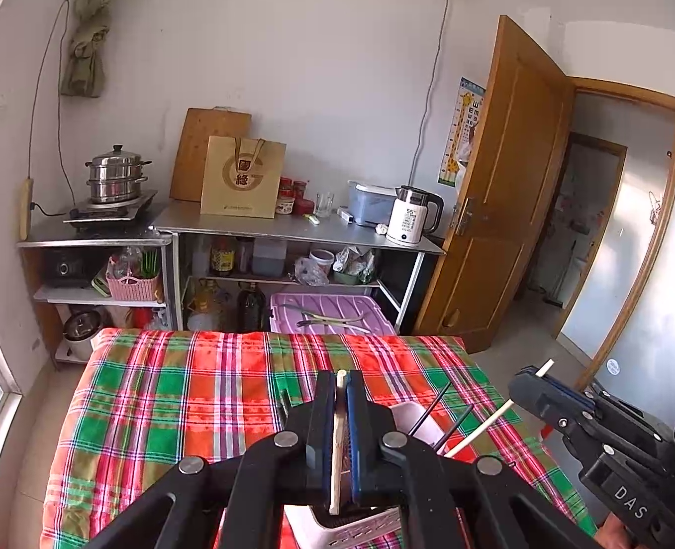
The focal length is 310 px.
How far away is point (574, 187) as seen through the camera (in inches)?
107.85

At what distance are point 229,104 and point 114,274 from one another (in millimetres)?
900

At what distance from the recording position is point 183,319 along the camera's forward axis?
115.3 cm

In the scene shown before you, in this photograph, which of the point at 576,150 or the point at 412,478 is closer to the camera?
the point at 412,478

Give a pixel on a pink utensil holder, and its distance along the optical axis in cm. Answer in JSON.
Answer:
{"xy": [326, 531], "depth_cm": 18.3}

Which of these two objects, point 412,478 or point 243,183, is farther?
point 243,183

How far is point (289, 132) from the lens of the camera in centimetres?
135.0

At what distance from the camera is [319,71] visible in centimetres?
124.9

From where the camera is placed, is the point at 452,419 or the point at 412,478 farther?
the point at 452,419

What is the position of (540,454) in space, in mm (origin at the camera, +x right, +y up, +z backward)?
(361, -310, -382)

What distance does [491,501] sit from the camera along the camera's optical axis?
0.157ft

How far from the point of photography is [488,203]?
1317 mm

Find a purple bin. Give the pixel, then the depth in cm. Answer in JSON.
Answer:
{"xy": [344, 304], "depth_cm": 150.7}

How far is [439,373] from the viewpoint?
570 millimetres

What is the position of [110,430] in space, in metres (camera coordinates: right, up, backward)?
(-0.313, -0.204, -0.290)

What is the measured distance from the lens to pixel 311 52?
3.909 feet

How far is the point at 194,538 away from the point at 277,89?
1544mm

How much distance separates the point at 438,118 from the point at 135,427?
182.2 centimetres

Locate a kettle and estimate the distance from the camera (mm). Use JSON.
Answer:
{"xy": [413, 215], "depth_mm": 1206}

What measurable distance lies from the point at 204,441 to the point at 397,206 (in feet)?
3.67

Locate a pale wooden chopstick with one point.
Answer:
(337,449)

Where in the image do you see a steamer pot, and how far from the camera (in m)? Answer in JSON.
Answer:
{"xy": [117, 175], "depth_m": 0.910}
